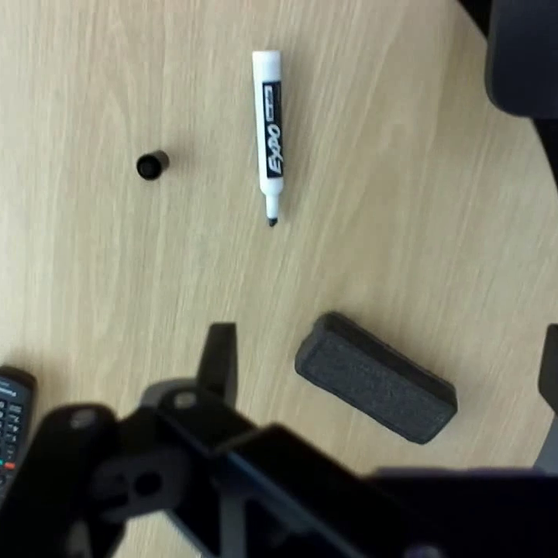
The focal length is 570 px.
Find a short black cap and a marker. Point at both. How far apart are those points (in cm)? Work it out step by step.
Short black cap: at (154, 161), depth ≈ 39.7 cm
Marker: at (264, 56), depth ≈ 37.0 cm
Offset in the image plane ≈ 10.0 cm
Depth offset = 39.7 - 37.0 = 2.7 cm
Distance = √(offset in the image plane² + depth offset²) = √(10.0² + 2.7²) = 10.4 cm
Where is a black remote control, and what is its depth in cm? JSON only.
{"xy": [2, 384], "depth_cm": 48.3}
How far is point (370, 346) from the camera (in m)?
0.442
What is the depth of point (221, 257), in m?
0.446
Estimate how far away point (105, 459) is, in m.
0.101
